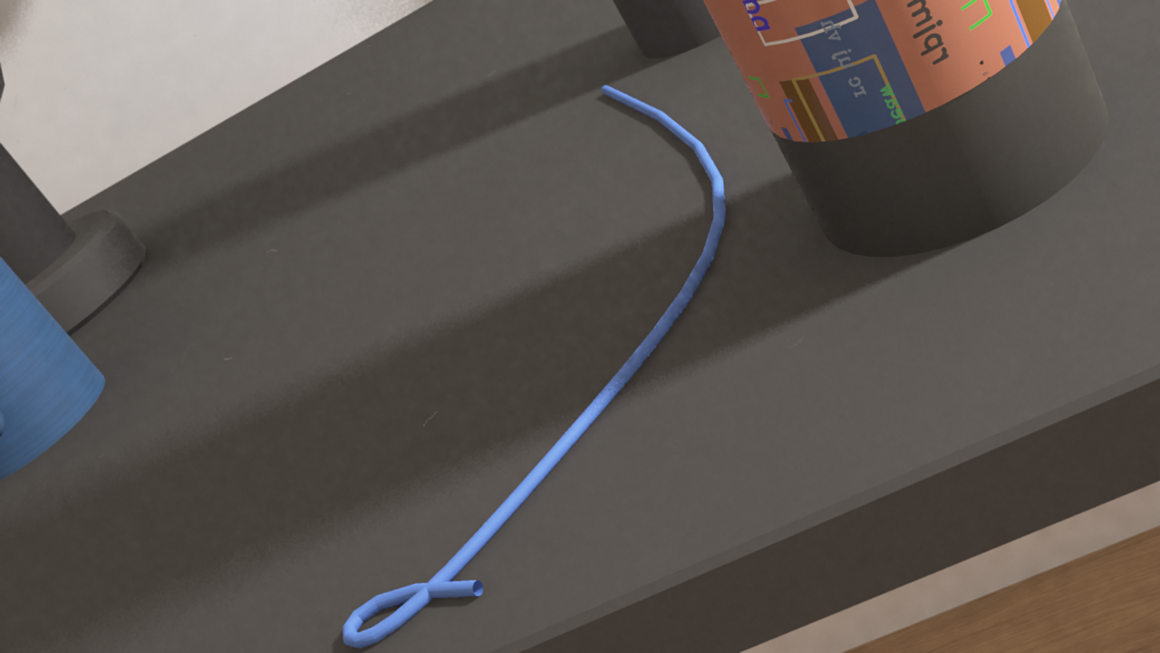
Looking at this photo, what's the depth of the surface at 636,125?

55.8 cm.

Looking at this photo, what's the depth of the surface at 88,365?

64.9 cm.

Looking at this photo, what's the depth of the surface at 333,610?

36.8 cm.

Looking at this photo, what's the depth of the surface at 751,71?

35.6 cm.

